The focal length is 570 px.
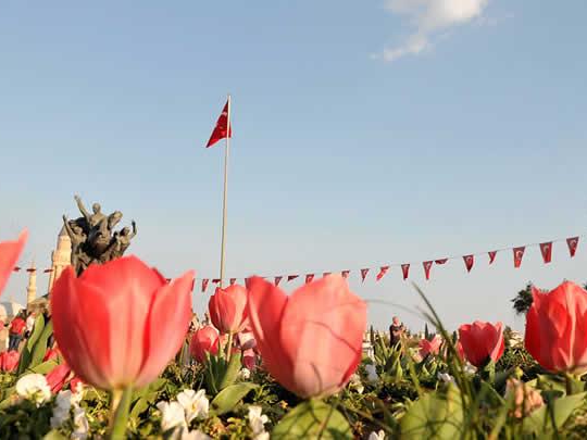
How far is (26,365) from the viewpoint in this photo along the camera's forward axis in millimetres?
2479

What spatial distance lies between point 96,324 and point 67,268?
5.2 inches

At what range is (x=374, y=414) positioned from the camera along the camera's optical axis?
255cm

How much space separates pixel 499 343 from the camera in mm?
2979

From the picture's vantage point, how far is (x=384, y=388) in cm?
319

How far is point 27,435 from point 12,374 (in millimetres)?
2080

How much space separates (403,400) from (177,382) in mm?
1209

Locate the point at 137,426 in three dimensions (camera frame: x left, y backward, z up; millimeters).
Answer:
(484, -1743, -641)

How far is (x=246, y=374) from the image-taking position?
134 inches

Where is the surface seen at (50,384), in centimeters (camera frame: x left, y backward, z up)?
(77, -177, -52)

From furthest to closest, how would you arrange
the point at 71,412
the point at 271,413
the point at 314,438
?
the point at 271,413
the point at 71,412
the point at 314,438

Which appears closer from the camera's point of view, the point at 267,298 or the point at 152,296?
the point at 152,296

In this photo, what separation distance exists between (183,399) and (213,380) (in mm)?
1041

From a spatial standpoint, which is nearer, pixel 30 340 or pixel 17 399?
pixel 17 399

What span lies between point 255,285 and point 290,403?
1.81 meters

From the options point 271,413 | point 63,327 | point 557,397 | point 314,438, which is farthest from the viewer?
point 271,413

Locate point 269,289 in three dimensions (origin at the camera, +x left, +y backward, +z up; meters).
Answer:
(0.05, -1.22, -0.15)

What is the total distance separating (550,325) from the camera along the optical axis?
1.91 meters

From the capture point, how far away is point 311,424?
3.96 ft

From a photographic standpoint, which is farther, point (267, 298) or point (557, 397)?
point (557, 397)

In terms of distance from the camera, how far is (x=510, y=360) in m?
5.83

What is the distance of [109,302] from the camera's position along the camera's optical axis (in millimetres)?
964

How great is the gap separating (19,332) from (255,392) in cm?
1110
